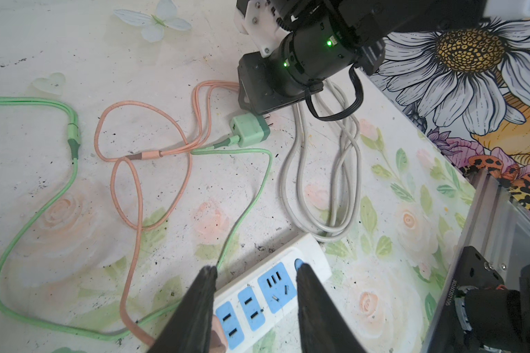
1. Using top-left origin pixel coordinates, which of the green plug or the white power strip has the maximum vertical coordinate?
The white power strip
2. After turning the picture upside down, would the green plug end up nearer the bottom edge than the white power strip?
Yes
